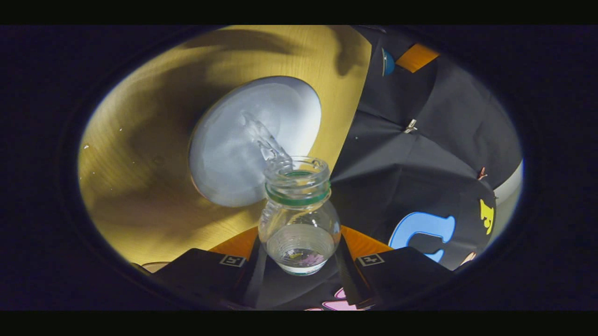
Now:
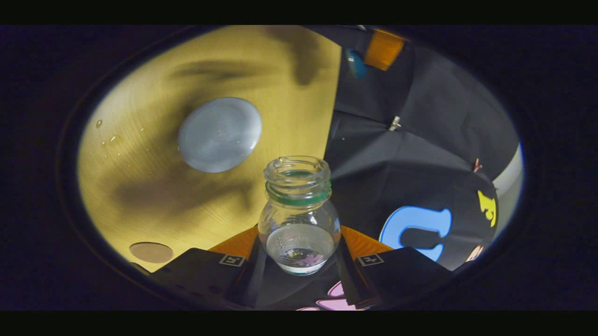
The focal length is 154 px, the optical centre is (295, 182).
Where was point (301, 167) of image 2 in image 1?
moved
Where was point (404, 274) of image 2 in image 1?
on the gripper
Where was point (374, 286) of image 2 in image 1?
on the gripper
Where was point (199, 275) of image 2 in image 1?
on the gripper
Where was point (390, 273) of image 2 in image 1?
on the gripper
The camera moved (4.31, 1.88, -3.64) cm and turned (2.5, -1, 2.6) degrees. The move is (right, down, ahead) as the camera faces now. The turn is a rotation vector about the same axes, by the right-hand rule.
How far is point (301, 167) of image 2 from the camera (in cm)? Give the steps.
Same point in image 1: it moved, so can't triangulate
Depth: about 10.0 cm
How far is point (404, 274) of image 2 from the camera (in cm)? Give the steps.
Same point in image 1: it moves with the camera, so can't triangulate
Depth: about 5.1 cm
